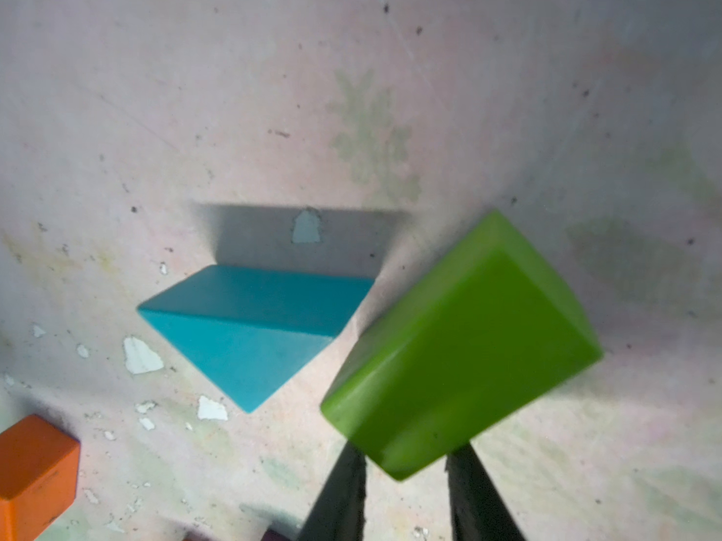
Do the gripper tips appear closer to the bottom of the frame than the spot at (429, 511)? no
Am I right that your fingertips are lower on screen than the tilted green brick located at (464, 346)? yes
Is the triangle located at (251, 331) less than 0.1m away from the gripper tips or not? yes
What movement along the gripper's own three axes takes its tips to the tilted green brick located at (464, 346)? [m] right: 0.013m, up: 0.042m and back: 0.010m
